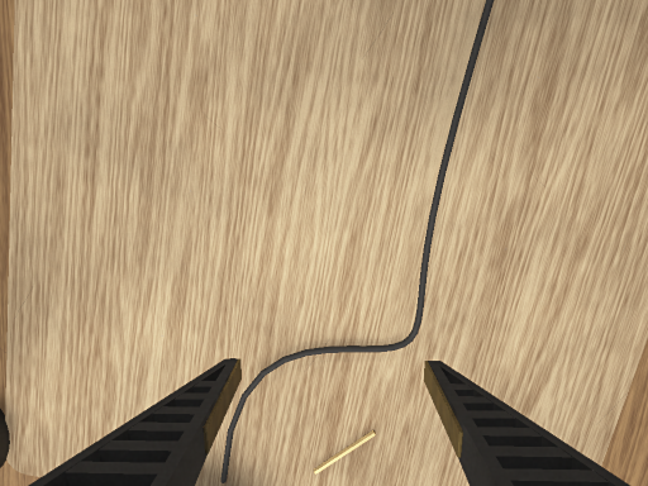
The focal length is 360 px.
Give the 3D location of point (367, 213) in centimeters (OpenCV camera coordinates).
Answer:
(2.8, -1.9, 23.2)

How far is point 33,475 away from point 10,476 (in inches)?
0.77

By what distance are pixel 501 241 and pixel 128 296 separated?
0.824ft

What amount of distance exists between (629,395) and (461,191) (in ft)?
0.610

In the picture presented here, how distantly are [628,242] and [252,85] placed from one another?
25.6 centimetres

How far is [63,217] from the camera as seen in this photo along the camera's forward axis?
0.239 meters

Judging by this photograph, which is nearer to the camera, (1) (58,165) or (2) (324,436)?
(1) (58,165)

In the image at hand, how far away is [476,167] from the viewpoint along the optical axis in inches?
8.86

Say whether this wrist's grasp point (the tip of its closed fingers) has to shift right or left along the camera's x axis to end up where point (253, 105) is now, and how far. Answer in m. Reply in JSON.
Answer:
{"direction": "left", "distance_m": 0.046}

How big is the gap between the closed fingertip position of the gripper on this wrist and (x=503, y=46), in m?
0.209

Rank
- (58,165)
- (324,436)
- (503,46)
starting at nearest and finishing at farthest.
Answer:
1. (503,46)
2. (58,165)
3. (324,436)

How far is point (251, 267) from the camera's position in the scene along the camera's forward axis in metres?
0.241

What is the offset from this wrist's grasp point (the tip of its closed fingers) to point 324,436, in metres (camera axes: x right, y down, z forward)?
(-0.002, 0.097, 0.141)

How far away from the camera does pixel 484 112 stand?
219 mm

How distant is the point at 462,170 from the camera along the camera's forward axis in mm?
226

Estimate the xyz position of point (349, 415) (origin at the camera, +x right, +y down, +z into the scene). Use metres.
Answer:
(0.018, 0.123, 0.258)

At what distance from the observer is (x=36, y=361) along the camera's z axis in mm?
259

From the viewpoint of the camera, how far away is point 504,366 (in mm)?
247

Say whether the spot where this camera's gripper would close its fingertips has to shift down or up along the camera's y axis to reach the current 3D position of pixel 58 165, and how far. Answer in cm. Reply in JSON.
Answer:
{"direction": "up", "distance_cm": 9.2}

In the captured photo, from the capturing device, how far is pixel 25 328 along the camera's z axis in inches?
10.01

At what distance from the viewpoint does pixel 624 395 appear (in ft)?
0.814

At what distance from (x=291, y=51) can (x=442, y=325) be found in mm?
199

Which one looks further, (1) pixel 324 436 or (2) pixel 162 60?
(1) pixel 324 436

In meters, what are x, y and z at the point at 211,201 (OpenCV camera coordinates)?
(-0.072, -0.027, 0.234)

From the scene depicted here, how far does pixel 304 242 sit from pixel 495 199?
12.4 centimetres

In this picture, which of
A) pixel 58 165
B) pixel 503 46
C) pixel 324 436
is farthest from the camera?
pixel 324 436
